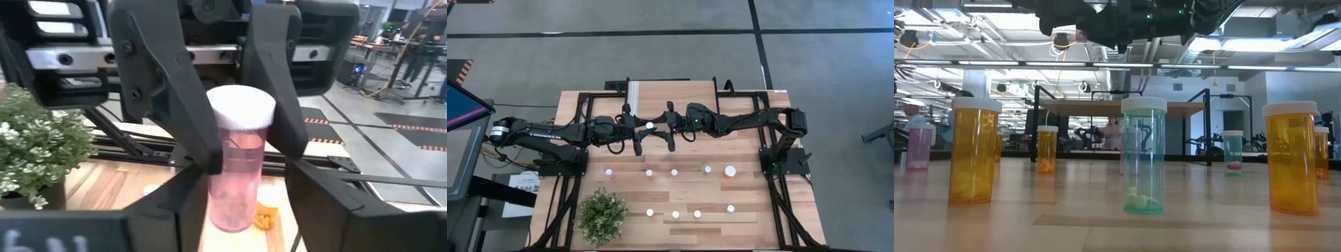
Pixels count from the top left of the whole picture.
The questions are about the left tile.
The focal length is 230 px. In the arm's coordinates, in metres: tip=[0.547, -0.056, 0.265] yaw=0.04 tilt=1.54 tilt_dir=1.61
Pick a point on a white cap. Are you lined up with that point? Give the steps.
White cap: pixel (241, 108)
Spot straight below the gripper: (248, 165)
Gap right in the image: about -0.009 m
Gap up in the image: about -0.020 m (as if seen from straight overhead; perspective puts the point's pixel above the landing spot)
Image right, in the arm's axes = (cos(yaw), sin(yaw)) = (cos(0.04), sin(0.04)) = (0.999, 0.040)
Image up, in the arm's axes = (-sin(yaw), cos(yaw)) = (-0.040, 0.999)
Move = gap right * image right + gap up * image up = -0.009 * (0.999, 0.040) + (-0.020) * (-0.040, 0.999) = (-0.008, -0.020) m
Goal = tip + move = (0.547, -0.056) + (-0.008, -0.020) = (0.539, -0.076) m
Length of the move = sqrt((-0.008)^2 + (-0.020)^2) = 0.022 m
Lined up (within 0.02 m)? 0.022 >= 0.02, so no
